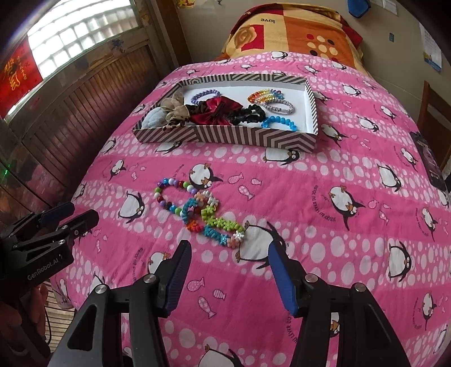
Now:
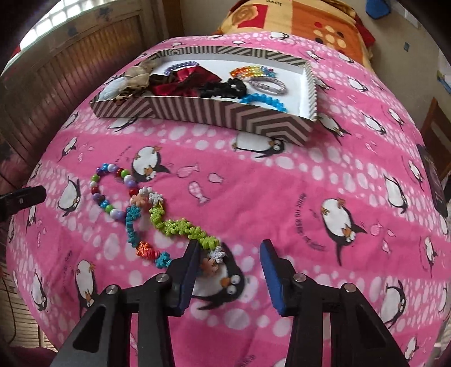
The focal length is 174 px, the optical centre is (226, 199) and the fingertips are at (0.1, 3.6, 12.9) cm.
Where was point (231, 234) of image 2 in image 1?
[272, 216]
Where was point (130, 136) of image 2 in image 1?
[180, 157]
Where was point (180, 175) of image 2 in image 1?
[231, 182]
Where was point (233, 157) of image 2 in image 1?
[265, 166]
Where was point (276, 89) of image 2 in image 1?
[286, 109]
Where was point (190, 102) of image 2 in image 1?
[228, 129]
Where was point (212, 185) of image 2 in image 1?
[254, 186]
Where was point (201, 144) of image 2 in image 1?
[241, 159]
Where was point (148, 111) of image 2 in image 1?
[193, 136]
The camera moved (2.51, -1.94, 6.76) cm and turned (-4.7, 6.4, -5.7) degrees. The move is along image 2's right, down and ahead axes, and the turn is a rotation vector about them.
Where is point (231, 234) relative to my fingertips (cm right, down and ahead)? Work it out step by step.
In image 1: (272, 216)
Lens distortion: small
With the camera's turn undone = (272, 216) rotated by (4.7, -6.4, 5.7) degrees = (250, 205)
Parallax in y = 205 - 234 = -29 px
Pixels from centre = 205 - 199 = 6 px
Depth = (focal length * move down - pixels from centre * move ahead) / parallax = (174 * (-1.94) - 6 * 6.76) / (-29) = (-337.56 - 40.56) / (-29) = -378.12 / (-29) = 13.0 cm
Right of the camera = (x - centre x) * depth / focal length = (231 - 226) * 13.0 / 174 = 0.4 cm
Down from the camera = (y - centre y) * depth / focal length = (234 - 199) * 13.0 / 174 = 2.6 cm
Offset = (right, down, depth) - fingertips = (0.4, 2.6, 13.0) - (0.1, 3.6, 12.9) = (0.3, -1.0, 0.1) cm
Between the fingers? yes
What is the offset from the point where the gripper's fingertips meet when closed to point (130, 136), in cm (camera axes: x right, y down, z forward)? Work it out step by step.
In image 1: (180, 157)
Lens distortion: too large to triangulate
Estimated depth: about 18.1 cm
Right of the camera: about -11.9 cm
Down from the camera: about -7.8 cm
Offset = (right, down, depth) - fingertips = (-11.9, -7.8, 18.1) - (0.1, 3.6, 12.9) = (-12.0, -11.4, 5.2) cm
Between the fingers? no
